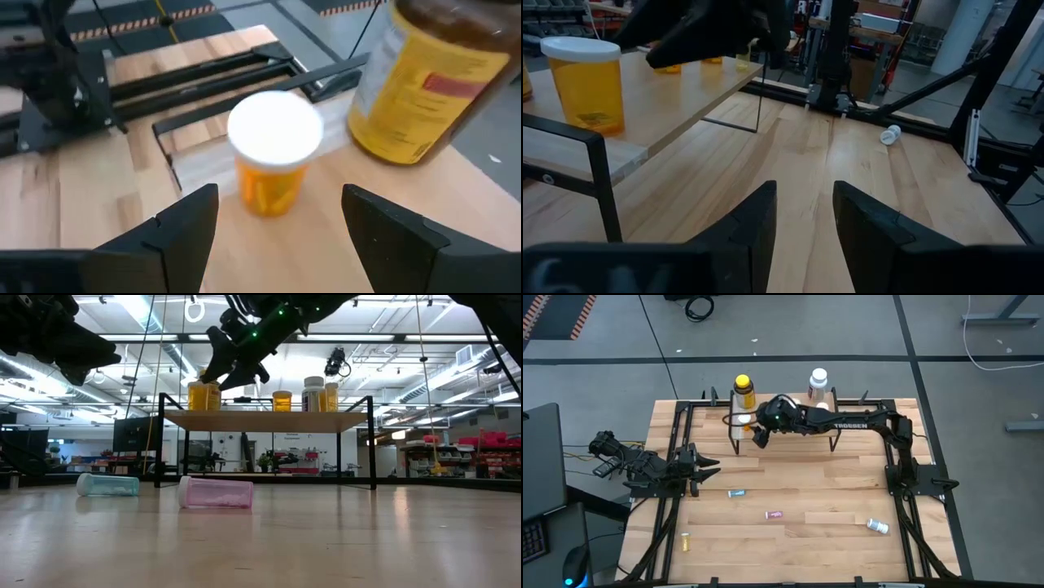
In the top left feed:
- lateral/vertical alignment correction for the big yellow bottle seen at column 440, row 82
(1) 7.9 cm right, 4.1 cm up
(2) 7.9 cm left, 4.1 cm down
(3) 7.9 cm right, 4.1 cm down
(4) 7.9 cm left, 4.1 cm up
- 1
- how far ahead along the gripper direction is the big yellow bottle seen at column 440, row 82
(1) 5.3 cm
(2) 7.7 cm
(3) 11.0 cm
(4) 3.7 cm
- 4
